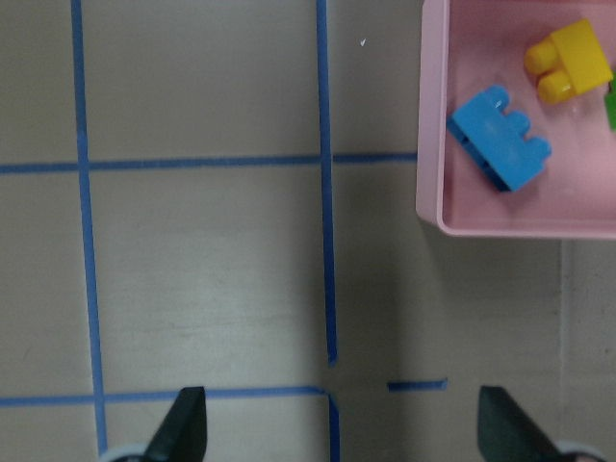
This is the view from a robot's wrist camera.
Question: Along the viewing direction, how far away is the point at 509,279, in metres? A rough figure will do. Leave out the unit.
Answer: 0.46

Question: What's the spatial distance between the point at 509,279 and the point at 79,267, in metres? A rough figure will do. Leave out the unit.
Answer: 0.44

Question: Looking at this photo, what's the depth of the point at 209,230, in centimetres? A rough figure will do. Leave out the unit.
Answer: 45

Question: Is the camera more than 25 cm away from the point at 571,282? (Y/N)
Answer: Y

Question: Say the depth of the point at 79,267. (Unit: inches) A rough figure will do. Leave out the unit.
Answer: 18

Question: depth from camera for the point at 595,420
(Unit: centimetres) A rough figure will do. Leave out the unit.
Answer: 47

